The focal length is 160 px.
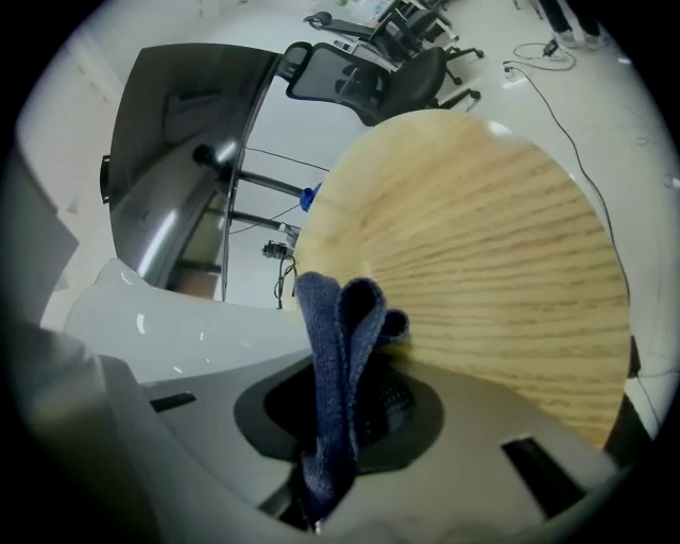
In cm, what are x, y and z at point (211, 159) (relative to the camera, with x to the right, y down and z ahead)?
(-51.0, -42.8, 44.0)

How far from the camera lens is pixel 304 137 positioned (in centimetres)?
101.4

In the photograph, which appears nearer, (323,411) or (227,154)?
(323,411)

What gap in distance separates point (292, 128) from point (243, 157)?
2.482ft

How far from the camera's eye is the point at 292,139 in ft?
3.222

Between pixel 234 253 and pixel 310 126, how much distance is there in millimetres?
1134

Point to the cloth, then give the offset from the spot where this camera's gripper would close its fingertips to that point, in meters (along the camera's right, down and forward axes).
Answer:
[338,352], offset (0.004, -0.010, -0.028)

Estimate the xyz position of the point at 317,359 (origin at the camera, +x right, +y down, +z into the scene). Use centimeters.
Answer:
(-1.4, 4.7, 7.7)

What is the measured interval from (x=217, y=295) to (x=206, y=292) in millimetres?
62

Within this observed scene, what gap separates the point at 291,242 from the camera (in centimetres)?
72.4

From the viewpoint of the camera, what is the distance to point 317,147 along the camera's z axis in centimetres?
107.0

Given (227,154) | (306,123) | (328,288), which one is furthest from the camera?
(306,123)

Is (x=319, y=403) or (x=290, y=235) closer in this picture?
(x=319, y=403)

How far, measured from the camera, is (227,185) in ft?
1.709

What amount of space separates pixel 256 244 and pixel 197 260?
413 mm

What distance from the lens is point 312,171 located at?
3.608 ft

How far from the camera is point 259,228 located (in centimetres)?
98.5

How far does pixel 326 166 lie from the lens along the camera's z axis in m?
1.132
